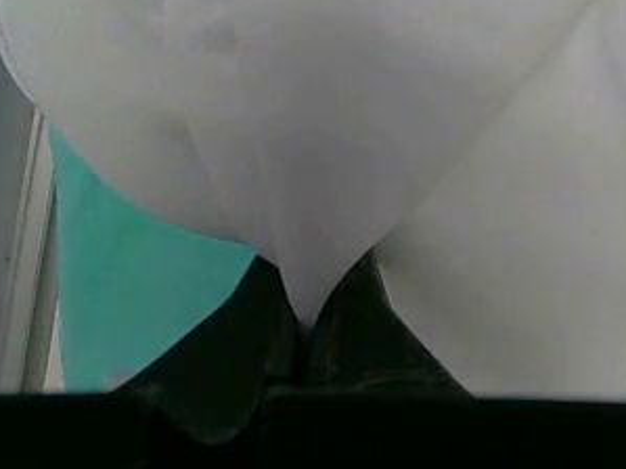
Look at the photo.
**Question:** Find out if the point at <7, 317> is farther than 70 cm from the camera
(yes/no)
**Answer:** no

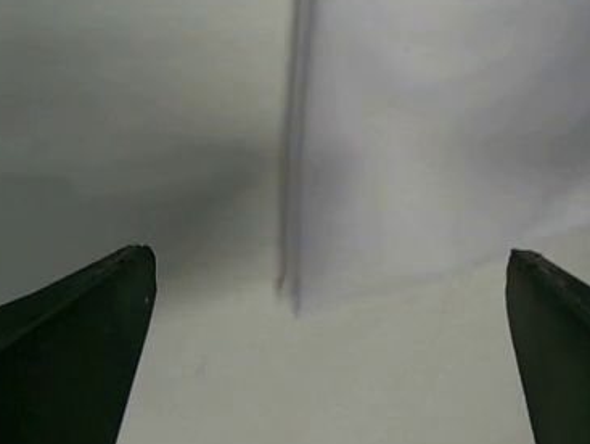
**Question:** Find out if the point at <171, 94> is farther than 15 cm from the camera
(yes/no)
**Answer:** yes

